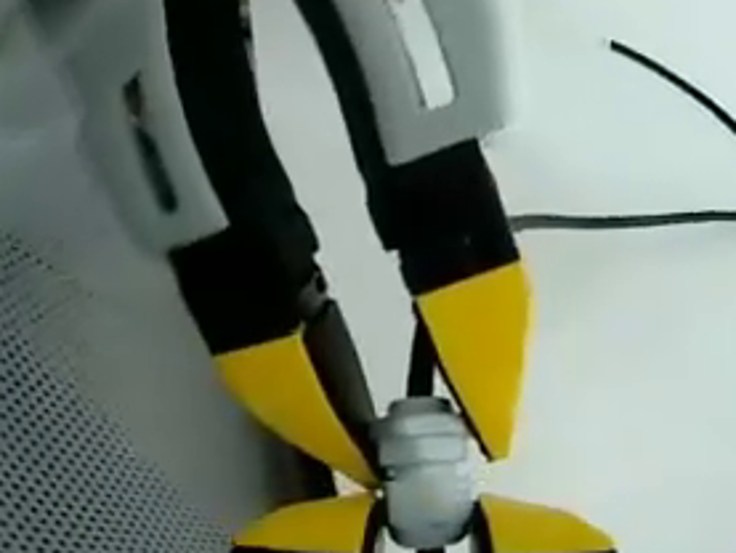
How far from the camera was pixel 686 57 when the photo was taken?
39.0cm

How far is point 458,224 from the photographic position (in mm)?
89

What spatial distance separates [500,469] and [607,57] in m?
0.327

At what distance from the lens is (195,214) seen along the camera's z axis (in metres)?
0.094

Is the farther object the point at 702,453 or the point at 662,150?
the point at 662,150

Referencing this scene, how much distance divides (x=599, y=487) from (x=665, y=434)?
4.4cm

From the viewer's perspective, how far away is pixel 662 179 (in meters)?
0.317

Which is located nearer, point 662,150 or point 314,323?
point 314,323

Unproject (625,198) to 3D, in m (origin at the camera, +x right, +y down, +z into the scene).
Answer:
(0.154, -0.047, 0.310)

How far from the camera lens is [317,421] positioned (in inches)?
4.18

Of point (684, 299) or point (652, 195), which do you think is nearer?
point (684, 299)

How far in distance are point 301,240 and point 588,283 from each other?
21.5 cm

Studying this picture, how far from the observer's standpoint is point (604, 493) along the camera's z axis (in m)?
0.222

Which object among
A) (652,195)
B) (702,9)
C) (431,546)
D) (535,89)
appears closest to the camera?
(431,546)

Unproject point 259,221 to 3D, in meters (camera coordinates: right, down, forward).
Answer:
(-0.019, -0.009, 0.097)

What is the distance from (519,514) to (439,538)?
0.017 m

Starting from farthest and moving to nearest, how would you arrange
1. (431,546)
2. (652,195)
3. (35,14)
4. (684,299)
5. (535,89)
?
1. (535,89)
2. (652,195)
3. (684,299)
4. (431,546)
5. (35,14)

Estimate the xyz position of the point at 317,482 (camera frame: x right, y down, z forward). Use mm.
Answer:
(-24, 91, 238)

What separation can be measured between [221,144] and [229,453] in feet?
0.589

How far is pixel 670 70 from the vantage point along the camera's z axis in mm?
379

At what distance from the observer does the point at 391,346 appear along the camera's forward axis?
0.270m

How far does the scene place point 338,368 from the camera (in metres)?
0.113

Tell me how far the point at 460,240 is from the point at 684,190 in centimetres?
29.2
